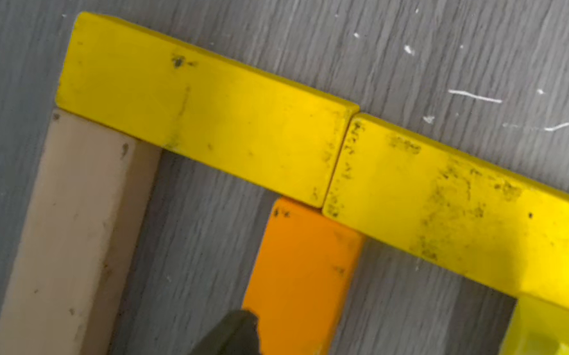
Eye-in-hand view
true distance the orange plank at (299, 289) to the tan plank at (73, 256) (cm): 7
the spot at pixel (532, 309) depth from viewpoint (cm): 11
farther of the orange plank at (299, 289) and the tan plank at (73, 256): tan plank
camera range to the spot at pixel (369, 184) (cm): 12
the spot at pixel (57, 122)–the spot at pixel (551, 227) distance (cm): 15
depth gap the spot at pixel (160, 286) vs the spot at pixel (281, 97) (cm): 4
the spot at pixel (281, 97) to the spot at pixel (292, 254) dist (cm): 4
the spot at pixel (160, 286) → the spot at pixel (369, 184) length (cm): 8
